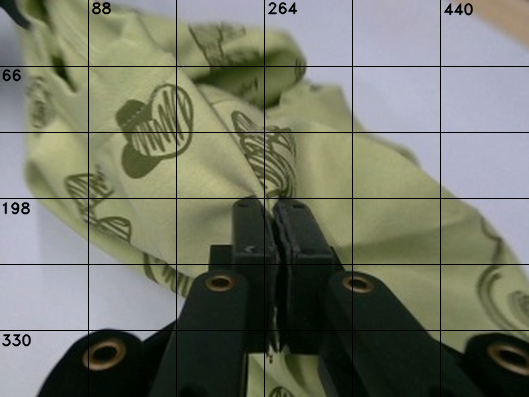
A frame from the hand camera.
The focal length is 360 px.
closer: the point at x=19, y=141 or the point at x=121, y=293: The point at x=121, y=293.
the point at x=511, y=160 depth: 9.3 inches.
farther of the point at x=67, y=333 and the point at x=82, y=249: The point at x=82, y=249.
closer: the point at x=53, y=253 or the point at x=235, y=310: The point at x=235, y=310.
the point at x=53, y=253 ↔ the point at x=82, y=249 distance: 0.7 inches.
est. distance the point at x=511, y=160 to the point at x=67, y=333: 10.9 inches.
